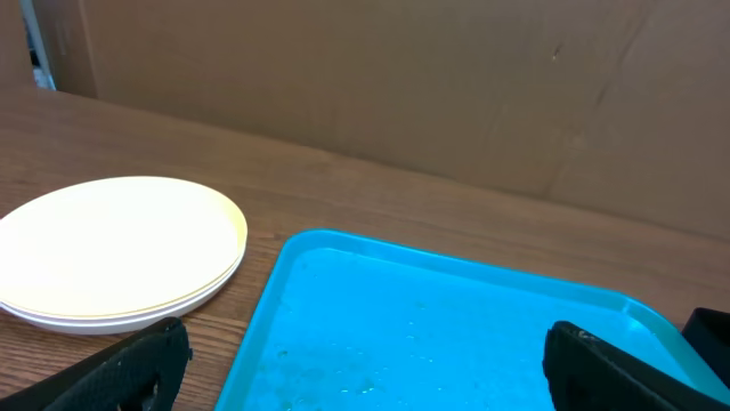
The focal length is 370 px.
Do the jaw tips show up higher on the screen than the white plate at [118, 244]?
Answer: no
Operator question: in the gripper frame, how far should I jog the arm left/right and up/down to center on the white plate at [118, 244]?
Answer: 22.0 centimeters to the left, 10.1 centimeters down
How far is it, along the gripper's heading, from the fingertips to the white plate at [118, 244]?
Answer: 20.6 centimeters
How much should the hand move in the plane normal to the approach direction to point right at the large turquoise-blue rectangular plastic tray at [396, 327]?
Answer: 2.6 centimeters to the right, 16.1 centimeters down
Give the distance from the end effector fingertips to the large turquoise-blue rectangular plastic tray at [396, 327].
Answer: 23.5 centimeters
